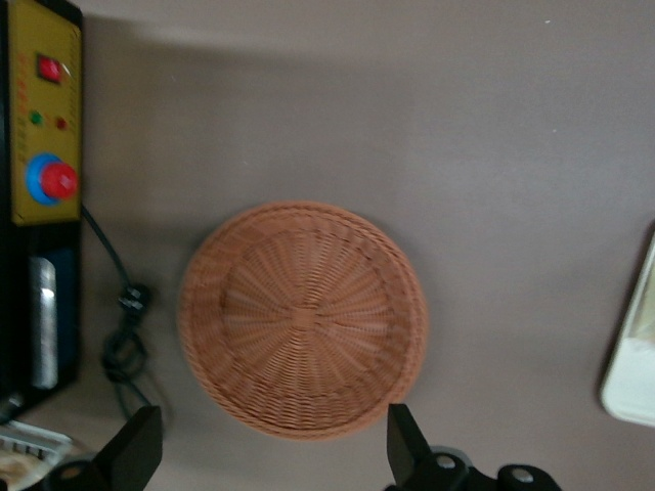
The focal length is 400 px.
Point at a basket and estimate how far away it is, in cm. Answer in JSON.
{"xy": [303, 312], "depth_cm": 50.9}
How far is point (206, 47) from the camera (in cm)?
48.5
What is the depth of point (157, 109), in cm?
49.9
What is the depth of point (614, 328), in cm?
48.7
